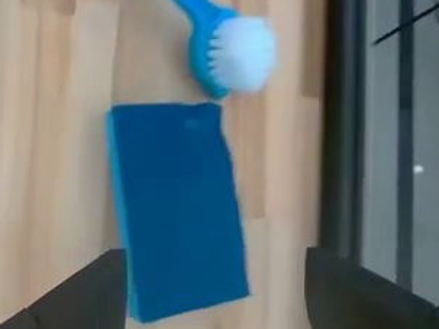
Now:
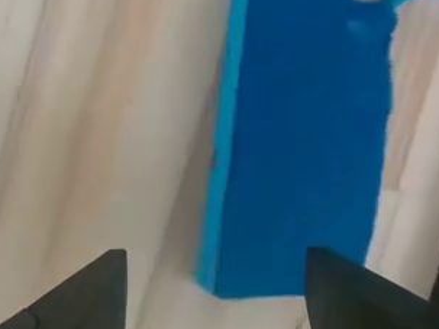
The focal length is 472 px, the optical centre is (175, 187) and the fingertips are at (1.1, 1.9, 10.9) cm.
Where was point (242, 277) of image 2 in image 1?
[157, 303]
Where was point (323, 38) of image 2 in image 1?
[171, 136]
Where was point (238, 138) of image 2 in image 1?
[131, 215]
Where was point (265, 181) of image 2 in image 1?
[157, 237]
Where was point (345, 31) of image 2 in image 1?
[185, 127]
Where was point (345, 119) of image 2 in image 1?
[201, 182]
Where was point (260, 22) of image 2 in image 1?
[126, 139]
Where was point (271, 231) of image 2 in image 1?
[171, 268]
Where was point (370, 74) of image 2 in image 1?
[210, 149]
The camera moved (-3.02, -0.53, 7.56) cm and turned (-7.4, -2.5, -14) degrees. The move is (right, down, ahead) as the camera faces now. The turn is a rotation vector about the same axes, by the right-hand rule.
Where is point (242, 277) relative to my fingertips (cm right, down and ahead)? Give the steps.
Same point in image 1: (157, 303)
Lens distortion: small
With the camera's turn undone = (157, 303) rotated by (7.4, 2.5, 14) degrees = (158, 235)
Disparity in x = 158 - 242 = -84 px
Pixels from centre = 158 - 175 = -17 px
Depth = (focal length * move right - pixels from centre * move ahead) / disparity = (472 * (-3.02) - (-17) * 7.56) / (-84) = (-1425.44 - (-128.52)) / (-84) = -1296.92 / (-84) = 15.4 cm
Right of the camera = (x - centre x) * depth / focal length = (242 - 175) * 15.4 / 472 = 2.2 cm
Down from the camera = (y - centre y) * depth / focal length = (277 - 187) * 15.4 / 472 = 2.9 cm
From the fingertips = (right, down, depth) - fingertips = (2.2, 2.9, 15.4) - (1.1, 1.9, 10.9) = (1.1, 1.0, 4.5) cm
Between the fingers? no
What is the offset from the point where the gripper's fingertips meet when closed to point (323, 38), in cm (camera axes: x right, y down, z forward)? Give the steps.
Same point in image 1: (171, 136)
Lens distortion: small
With the camera's turn undone = (171, 136) rotated by (7.4, 2.5, 14) degrees = (212, 77)
Disparity in x = 212 - 323 = -111 px
Pixels from centre = 212 - 175 = 37 px
Depth = (focal length * move right - pixels from centre * move ahead) / disparity = (472 * (-3.02) - 37 * 7.56) / (-111) = (-1425.44 - 279.72) / (-111) = -1705.16 / (-111) = 15.4 cm
Right of the camera = (x - centre x) * depth / focal length = (323 - 175) * 15.4 / 472 = 4.8 cm
Down from the camera = (y - centre y) * depth / focal length = (38 - 187) * 15.4 / 472 = -4.9 cm
From the fingertips = (right, down, depth) - fingertips = (4.8, -4.9, 15.4) - (1.1, 1.9, 10.9) = (3.7, -6.8, 4.5) cm
Between the fingers? no
